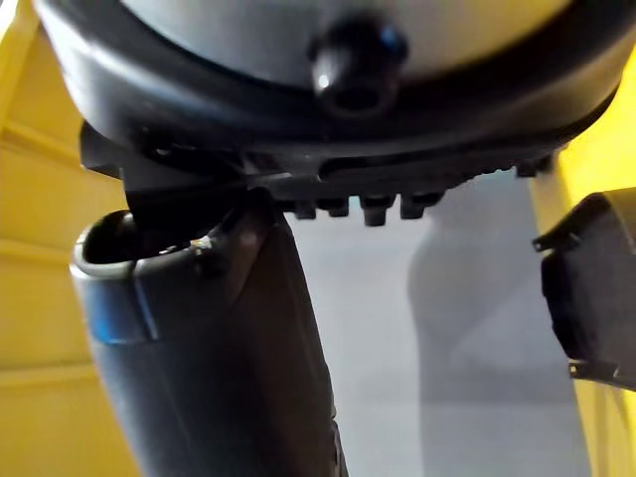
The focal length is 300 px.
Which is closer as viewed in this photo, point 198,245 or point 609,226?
point 198,245

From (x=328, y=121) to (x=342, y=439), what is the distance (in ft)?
0.61

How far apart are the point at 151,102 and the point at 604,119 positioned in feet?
0.45

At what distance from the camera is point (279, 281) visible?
0.07 meters

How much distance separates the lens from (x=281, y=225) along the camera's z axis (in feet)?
0.24

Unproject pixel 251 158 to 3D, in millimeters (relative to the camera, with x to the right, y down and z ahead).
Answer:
(-15, -18, 63)

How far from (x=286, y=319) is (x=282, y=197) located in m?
0.03

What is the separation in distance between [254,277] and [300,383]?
0.03m

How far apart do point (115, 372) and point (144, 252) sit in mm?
25

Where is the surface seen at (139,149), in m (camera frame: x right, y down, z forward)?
(-0.038, -0.019, 0.062)

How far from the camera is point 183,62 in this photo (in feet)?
0.17

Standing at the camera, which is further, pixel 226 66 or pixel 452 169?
pixel 452 169

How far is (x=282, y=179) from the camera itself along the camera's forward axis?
0.07 m

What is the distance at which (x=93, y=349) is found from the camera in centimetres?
6.3

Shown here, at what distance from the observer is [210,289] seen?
0.183 ft

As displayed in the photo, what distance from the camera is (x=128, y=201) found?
65 mm

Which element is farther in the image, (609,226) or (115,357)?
(609,226)

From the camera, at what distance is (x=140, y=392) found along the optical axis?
0.06m

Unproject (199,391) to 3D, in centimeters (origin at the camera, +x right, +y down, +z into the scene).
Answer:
(-2.6, 3.0, 6.2)

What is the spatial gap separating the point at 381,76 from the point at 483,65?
0.02 metres

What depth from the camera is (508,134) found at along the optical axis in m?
0.06
